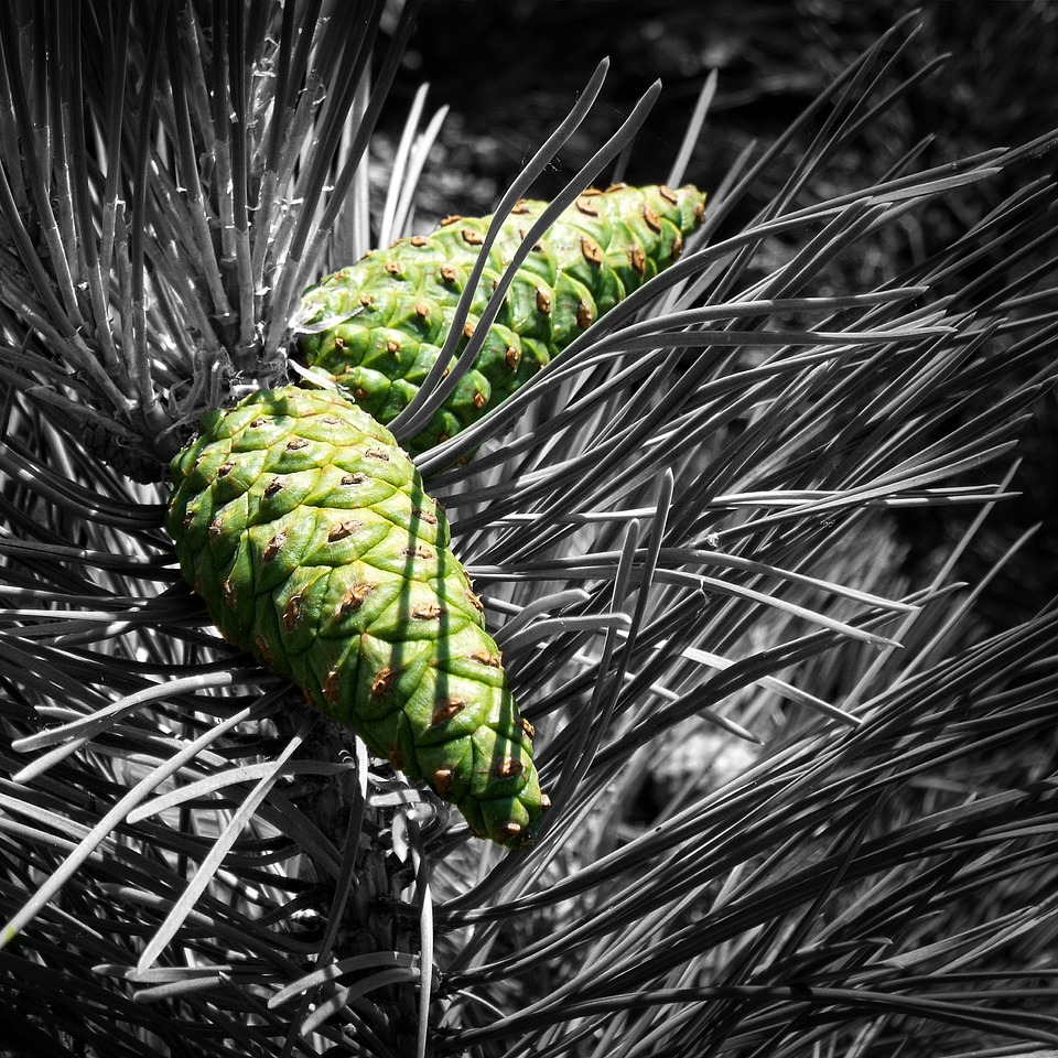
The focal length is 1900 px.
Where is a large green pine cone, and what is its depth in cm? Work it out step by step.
Position in the image: (353, 595)
Edge pixels: (217, 413), (530, 832)
Span in pixels = sqrt((530 - 217)**2 + (832 - 413)**2) = 523 px
Physical span ~ 7.0 cm
Distance = focal length * physical span / span in pixels = 1900 * 7.0 / 523 = 25.4 cm
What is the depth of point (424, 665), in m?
0.248
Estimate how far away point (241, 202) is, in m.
0.283
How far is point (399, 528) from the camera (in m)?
0.257
